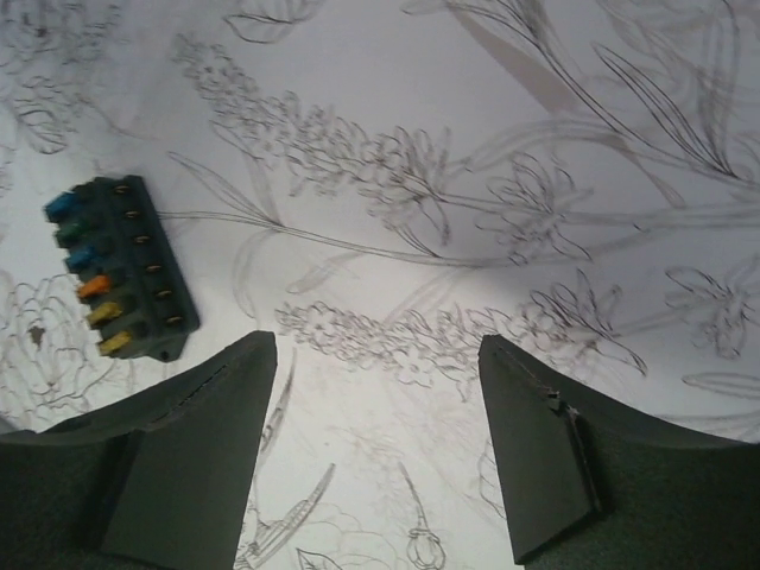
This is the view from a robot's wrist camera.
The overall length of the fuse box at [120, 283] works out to 10 cm.
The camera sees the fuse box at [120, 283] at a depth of 24 cm.
